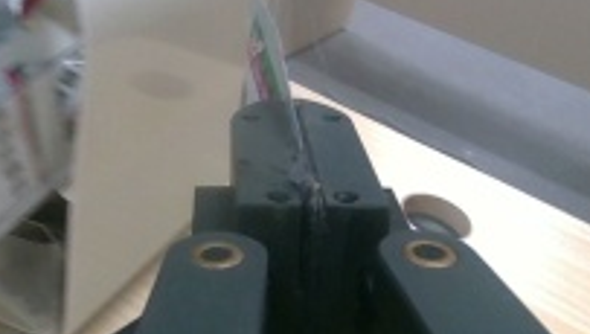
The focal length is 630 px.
[request] What distance separates pixel (85, 108) from the camera? Reply in plain English.
[reply] The estimated depth of pixel (85, 108) from the camera is 21 centimeters.
[request] What distance separates pixel (460, 79) from the camera? Reply in plain English.
[reply] The estimated depth of pixel (460, 79) from the camera is 213 centimeters.
[request] What distance separates pixel (15, 262) from the camera? Reply in plain English.
[reply] The estimated depth of pixel (15, 262) from the camera is 26 centimeters.
[request] What distance separates pixel (106, 71) from the camera? Reply in plain English.
[reply] The estimated depth of pixel (106, 71) from the camera is 21 centimeters.
[request] What distance separates pixel (353, 323) from the camera? Reply in plain English.
[reply] The estimated depth of pixel (353, 323) from the camera is 8 centimeters.
